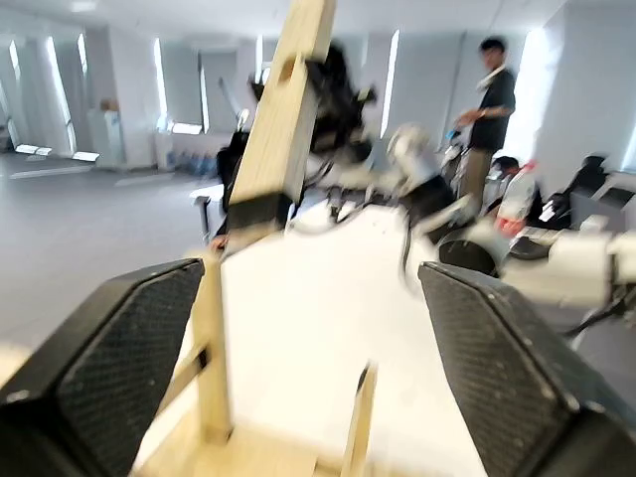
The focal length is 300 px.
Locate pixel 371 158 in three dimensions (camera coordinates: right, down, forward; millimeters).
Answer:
(60, -107, 336)

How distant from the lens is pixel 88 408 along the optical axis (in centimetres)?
5.1

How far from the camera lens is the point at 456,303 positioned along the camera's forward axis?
76 millimetres

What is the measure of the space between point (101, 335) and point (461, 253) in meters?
0.354

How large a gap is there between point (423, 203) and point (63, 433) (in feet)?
1.225

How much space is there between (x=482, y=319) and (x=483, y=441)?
0.085 ft

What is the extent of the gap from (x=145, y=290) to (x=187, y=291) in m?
0.022

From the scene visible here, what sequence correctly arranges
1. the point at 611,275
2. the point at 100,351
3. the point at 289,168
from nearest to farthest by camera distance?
1. the point at 100,351
2. the point at 289,168
3. the point at 611,275

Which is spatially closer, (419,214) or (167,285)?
(167,285)

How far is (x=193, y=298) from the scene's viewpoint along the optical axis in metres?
0.094

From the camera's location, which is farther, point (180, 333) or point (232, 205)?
point (232, 205)

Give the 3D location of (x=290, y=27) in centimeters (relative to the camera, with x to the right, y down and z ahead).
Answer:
(-2.5, -21.1, 28.1)

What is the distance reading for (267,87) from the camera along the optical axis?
0.876 ft

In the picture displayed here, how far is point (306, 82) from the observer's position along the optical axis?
25.1 centimetres

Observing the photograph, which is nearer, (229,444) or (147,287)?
(147,287)

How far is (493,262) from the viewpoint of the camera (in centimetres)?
33.9

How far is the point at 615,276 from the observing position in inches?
12.56

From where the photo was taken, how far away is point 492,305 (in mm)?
63

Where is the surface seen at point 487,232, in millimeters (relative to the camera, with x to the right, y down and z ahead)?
(196, -26, 348)

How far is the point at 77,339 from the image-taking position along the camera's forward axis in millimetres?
53

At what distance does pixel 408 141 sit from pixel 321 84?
13.9cm

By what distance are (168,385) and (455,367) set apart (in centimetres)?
7.4

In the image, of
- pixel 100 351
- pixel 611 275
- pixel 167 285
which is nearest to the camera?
pixel 100 351
